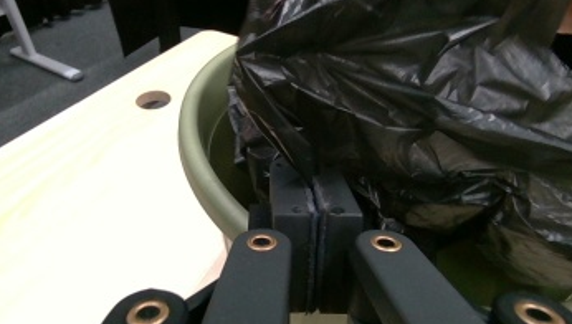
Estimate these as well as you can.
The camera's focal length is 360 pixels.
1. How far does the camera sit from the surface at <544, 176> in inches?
approximately 4 in
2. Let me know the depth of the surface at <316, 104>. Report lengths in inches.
approximately 4 in
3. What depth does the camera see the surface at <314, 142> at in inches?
approximately 4 in
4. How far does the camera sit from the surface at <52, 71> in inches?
approximately 68 in
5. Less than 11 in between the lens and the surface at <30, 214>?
no
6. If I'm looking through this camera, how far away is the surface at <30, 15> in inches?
approximately 80 in
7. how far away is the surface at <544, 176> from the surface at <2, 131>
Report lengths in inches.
approximately 70 in
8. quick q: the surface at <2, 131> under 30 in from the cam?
no
